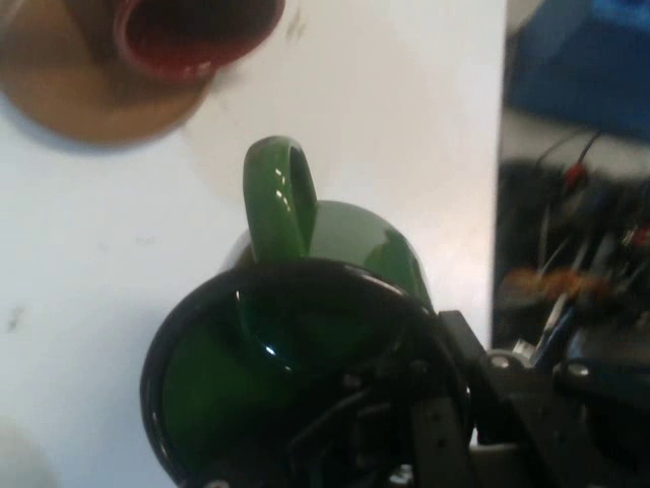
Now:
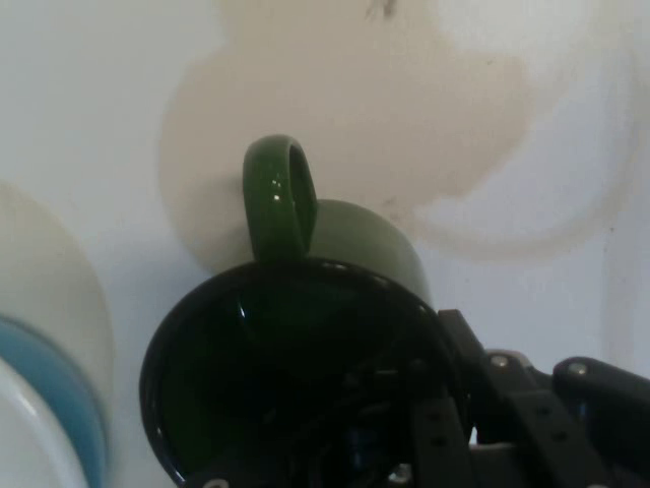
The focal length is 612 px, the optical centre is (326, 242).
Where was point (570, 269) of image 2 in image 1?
out of view
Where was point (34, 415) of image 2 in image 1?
out of view
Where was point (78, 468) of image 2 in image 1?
out of view
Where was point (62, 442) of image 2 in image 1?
out of view
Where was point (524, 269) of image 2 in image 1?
out of view
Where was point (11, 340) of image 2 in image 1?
out of view
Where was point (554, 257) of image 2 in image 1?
out of view
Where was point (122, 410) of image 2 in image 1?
out of view
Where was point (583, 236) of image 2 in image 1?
out of view
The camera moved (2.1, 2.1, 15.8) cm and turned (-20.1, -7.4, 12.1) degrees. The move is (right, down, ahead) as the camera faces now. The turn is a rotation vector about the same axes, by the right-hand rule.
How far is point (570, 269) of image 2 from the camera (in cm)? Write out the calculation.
Same point in image 1: out of view, so can't triangulate
Estimated depth ≈ 23.8 cm
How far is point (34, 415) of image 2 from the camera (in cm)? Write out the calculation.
Same point in image 1: out of view, so can't triangulate
Estimated depth ≈ 20.9 cm
